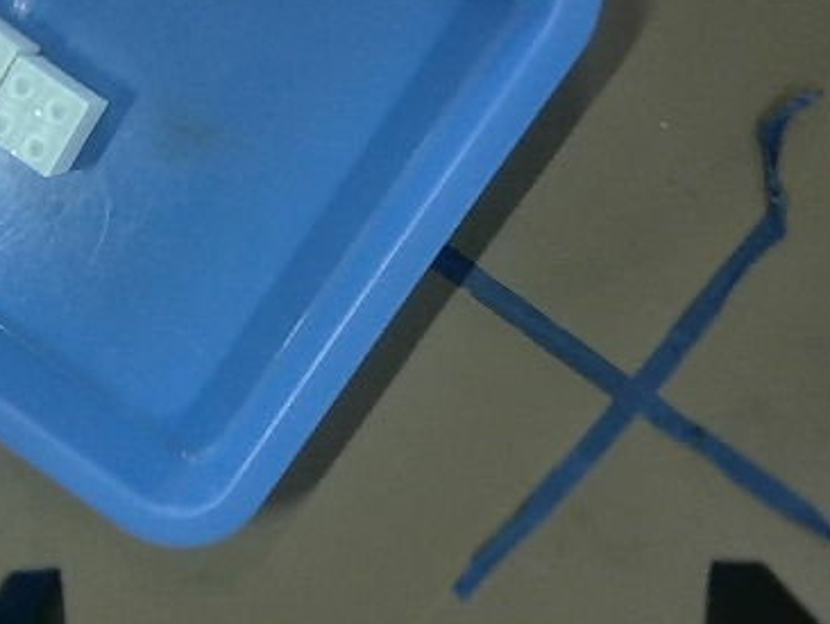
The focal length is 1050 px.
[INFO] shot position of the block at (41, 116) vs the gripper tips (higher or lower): higher
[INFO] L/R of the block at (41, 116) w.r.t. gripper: left
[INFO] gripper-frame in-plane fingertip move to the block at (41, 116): 11 centimeters left and 7 centimeters up
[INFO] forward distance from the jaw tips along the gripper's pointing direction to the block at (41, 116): 23 centimeters
